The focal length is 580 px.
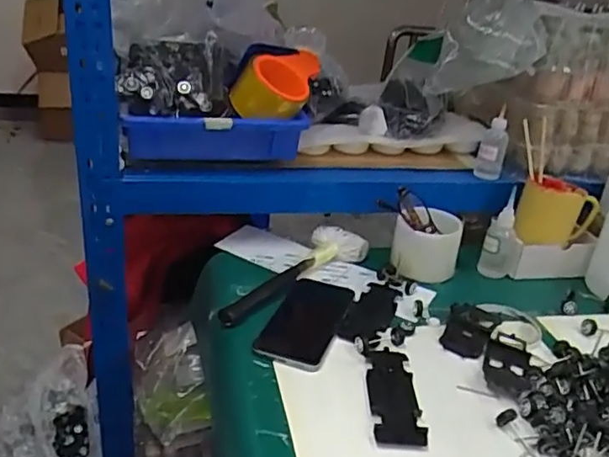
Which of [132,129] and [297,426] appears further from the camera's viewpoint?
[132,129]

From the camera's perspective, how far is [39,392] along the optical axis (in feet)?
4.027

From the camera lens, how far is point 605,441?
516 mm

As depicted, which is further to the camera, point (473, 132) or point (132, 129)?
point (473, 132)

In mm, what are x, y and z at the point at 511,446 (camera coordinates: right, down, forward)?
(186, 196, 519)

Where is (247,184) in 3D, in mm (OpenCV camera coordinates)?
(-76, -59, 773)

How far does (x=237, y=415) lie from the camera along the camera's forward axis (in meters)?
0.930

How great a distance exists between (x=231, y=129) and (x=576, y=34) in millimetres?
506

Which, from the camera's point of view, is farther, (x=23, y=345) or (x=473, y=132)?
(x=23, y=345)

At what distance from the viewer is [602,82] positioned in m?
0.840

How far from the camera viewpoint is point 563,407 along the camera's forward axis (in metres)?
0.558

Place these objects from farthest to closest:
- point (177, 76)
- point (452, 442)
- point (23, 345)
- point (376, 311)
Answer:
1. point (23, 345)
2. point (177, 76)
3. point (376, 311)
4. point (452, 442)

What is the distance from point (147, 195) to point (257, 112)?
0.182 metres

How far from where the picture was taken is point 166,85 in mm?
776

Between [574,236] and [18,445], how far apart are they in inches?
40.70

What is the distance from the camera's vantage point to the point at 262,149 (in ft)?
2.530

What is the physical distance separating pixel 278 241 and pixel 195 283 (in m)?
0.157

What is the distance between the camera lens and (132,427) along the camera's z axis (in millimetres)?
920

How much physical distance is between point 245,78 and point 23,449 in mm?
830

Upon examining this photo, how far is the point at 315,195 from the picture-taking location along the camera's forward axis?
80.0 cm

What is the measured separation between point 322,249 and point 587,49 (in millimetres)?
475

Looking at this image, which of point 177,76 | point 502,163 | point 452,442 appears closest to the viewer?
point 452,442

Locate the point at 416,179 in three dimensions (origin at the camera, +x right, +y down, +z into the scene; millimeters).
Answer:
(161, -70, 830)
